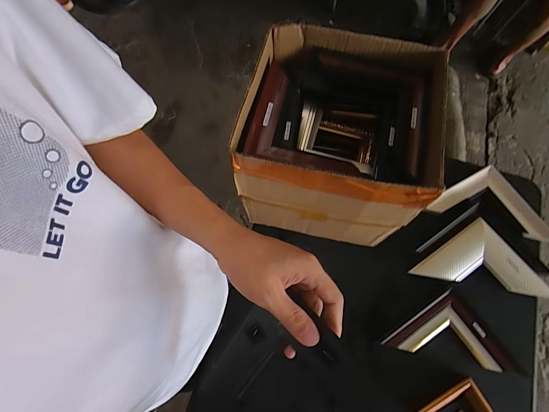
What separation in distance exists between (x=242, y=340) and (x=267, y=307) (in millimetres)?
87

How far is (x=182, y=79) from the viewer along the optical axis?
5.587ft

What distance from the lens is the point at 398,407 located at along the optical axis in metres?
0.545

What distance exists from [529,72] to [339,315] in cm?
214.0

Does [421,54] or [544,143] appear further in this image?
[544,143]

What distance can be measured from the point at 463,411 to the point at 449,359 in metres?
0.082

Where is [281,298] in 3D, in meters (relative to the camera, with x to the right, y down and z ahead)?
(0.007, 0.083, 0.270)

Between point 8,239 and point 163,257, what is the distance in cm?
17.2

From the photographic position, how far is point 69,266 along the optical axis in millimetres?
233

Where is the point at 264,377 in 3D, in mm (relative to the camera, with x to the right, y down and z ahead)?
(-20, 325, 570)

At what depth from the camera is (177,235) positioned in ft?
1.230

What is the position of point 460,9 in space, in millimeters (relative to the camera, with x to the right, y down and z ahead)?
(979, -1035, 1578)

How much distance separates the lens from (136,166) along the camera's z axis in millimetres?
311

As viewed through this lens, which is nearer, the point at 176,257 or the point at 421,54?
the point at 176,257

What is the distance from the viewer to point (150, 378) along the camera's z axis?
35.1 cm

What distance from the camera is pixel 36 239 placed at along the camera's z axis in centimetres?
20.6

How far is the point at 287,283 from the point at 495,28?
84.74 inches

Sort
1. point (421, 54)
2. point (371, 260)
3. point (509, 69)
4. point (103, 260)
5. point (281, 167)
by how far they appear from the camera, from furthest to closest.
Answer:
point (509, 69) > point (371, 260) > point (421, 54) > point (281, 167) > point (103, 260)

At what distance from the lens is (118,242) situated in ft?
0.931

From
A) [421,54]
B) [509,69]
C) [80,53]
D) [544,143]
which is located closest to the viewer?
[80,53]

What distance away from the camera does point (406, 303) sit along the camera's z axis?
598 mm

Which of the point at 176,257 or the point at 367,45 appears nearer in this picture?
the point at 176,257

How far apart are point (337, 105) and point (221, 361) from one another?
17.98 inches
